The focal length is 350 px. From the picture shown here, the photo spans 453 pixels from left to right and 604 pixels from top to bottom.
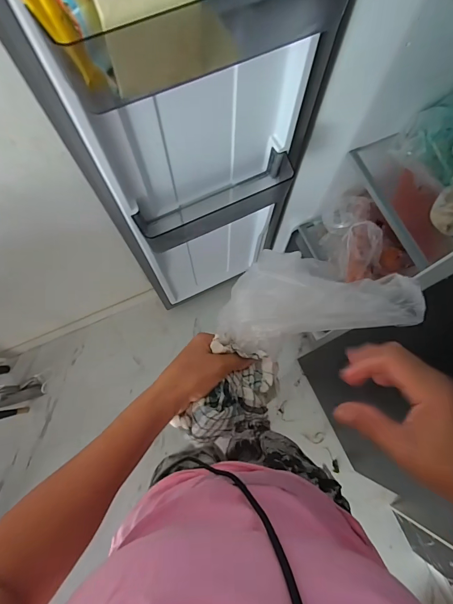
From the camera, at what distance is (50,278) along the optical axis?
1.202m

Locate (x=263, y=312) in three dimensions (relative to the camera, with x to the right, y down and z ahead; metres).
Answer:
(0.037, 0.010, 0.349)

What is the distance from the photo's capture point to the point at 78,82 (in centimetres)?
33.2

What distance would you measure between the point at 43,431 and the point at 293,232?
3.524ft

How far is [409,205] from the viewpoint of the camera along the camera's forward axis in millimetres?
986

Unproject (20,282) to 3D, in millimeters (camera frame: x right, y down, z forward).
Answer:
(-681, -66, 1156)

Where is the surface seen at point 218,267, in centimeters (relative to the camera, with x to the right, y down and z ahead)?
(-2.6, -11.5, 116.3)

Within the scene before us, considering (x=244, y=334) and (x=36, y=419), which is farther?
(x=36, y=419)

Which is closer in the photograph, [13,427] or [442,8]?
[442,8]

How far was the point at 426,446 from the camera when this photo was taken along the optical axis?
0.252 m

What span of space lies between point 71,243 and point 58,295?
0.194 m

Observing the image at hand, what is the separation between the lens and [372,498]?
1.162 metres

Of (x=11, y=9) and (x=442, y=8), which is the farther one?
(x=442, y=8)

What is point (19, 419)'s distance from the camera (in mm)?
1195

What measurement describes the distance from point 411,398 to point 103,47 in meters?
0.386

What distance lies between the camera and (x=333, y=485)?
503mm

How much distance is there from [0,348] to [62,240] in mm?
442

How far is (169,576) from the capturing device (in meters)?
0.209

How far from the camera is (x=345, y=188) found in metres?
0.901

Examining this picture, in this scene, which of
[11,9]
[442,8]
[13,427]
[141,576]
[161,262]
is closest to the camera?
[141,576]

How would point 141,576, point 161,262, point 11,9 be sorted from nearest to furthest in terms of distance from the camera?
point 141,576 < point 11,9 < point 161,262

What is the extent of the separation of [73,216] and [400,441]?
1.152 meters

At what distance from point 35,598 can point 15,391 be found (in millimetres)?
1120
